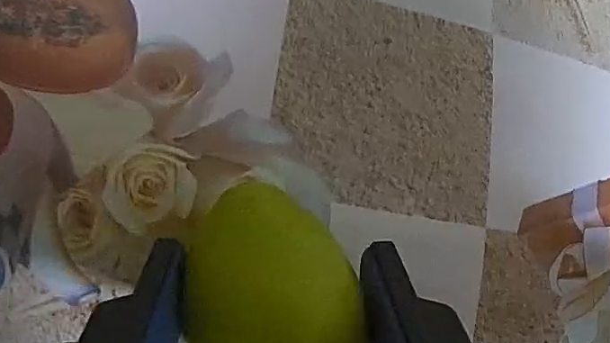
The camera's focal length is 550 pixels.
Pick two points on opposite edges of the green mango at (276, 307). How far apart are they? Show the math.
Physical span ≈ 3.6 cm
Endpoints: (183, 307), (363, 307)
Apparent span = 363 - 183 = 180 px
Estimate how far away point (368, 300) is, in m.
0.106
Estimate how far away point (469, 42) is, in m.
0.164
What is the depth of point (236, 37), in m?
0.149
